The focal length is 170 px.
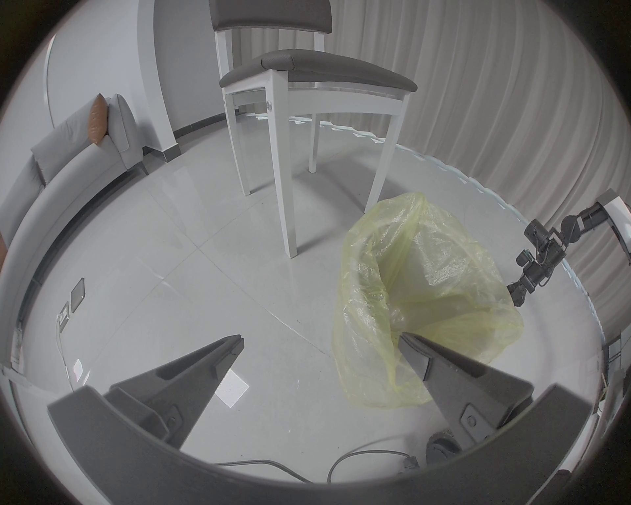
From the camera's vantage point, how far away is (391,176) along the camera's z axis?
0.824m

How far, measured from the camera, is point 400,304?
336 mm

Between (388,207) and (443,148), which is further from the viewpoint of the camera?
(443,148)

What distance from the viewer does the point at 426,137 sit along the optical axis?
977mm

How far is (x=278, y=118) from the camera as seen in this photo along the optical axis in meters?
0.207

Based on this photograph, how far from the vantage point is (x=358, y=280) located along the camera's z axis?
171 mm

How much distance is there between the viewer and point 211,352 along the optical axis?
0.067 meters

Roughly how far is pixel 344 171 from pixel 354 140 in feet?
1.959

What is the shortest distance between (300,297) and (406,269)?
0.256 metres

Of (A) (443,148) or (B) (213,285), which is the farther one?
(A) (443,148)

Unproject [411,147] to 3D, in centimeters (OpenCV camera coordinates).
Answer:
(77.3, -86.0, 112.6)

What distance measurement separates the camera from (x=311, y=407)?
272mm

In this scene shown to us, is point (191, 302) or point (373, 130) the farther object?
point (373, 130)

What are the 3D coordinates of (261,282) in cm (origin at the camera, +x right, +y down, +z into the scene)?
(-14.3, 7.5, 43.6)

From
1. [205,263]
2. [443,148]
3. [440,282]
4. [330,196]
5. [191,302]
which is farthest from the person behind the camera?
[443,148]

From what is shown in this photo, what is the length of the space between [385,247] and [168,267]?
607mm

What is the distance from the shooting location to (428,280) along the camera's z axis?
23.7 cm

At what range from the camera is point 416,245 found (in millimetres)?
247

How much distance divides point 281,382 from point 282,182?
15.67 inches

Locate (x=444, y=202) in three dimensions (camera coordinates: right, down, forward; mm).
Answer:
(665, -266, 732)

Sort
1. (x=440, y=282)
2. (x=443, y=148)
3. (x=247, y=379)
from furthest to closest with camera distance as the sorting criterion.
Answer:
(x=443, y=148) > (x=247, y=379) > (x=440, y=282)

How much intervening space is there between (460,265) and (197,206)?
33.35 inches

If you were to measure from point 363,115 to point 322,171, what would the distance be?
0.911m
